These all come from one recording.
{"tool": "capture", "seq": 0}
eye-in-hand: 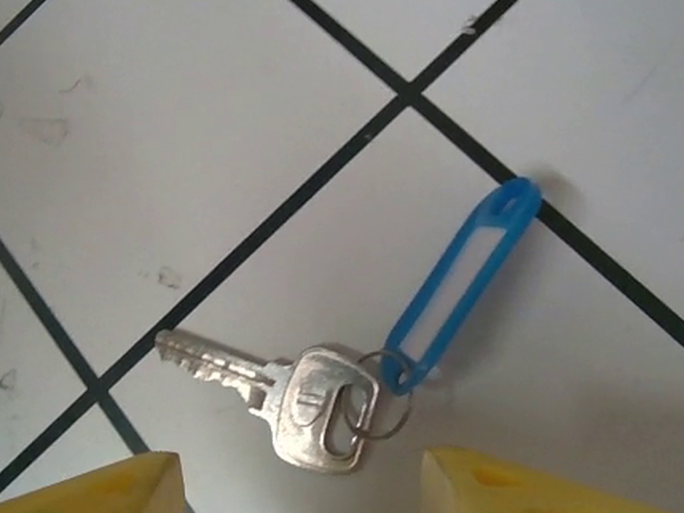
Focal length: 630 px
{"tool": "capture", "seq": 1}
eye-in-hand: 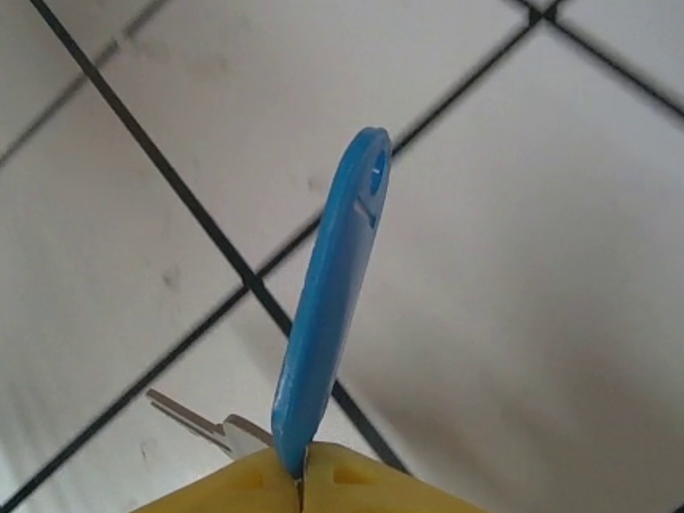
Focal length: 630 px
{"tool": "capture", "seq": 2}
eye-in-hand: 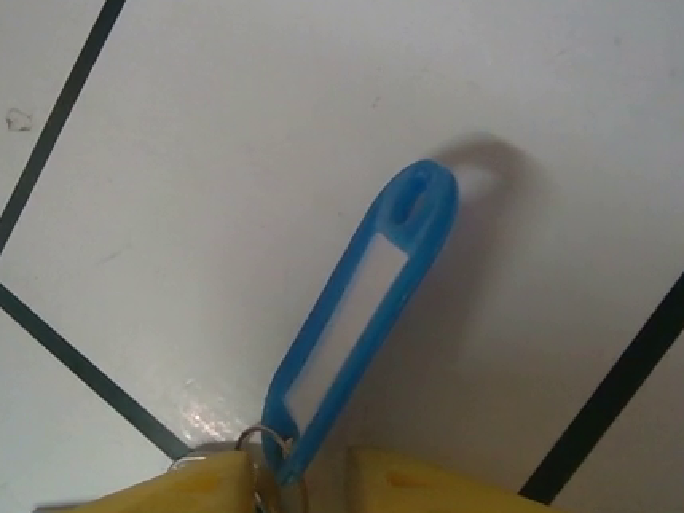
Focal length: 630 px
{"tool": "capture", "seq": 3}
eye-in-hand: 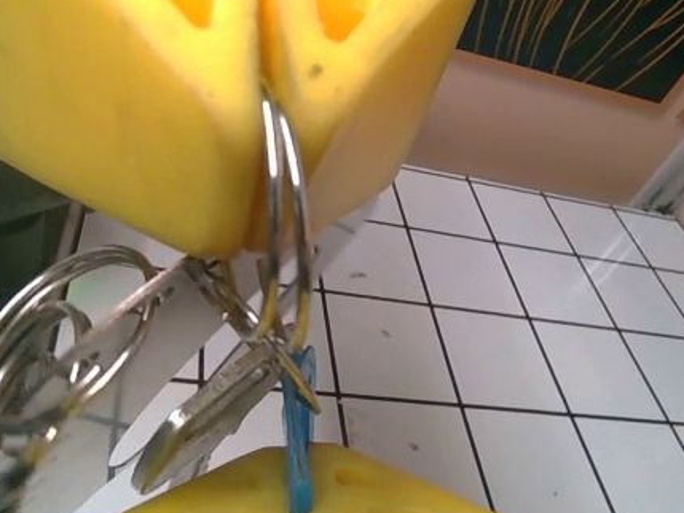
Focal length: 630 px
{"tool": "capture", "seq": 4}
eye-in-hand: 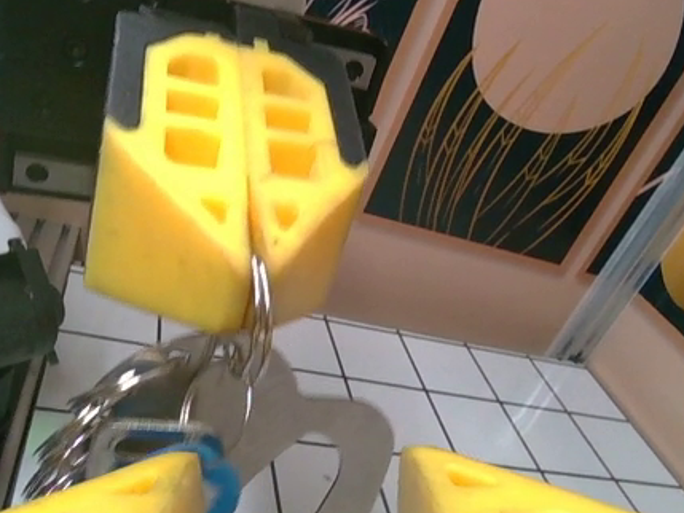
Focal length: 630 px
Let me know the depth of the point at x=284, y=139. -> About 12.1 centimeters.
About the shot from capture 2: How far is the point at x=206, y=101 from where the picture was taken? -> About 10.2 centimeters.
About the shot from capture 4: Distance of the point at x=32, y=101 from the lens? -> About 14.8 centimeters.
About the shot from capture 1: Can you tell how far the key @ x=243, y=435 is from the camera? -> About 15.6 centimeters.
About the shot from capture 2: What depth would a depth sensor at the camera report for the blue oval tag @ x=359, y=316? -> About 9.5 centimeters.
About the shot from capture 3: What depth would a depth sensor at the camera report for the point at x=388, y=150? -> About 6.5 centimeters.
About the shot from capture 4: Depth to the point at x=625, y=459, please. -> About 75.4 centimeters.
